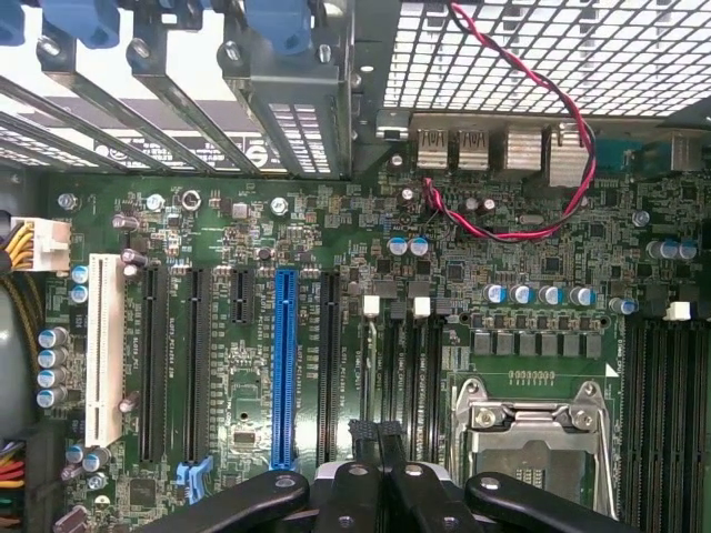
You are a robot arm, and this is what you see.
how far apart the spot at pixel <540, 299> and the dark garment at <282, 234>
not in frame
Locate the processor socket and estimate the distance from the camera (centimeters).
<532, 444>, 20.7 cm
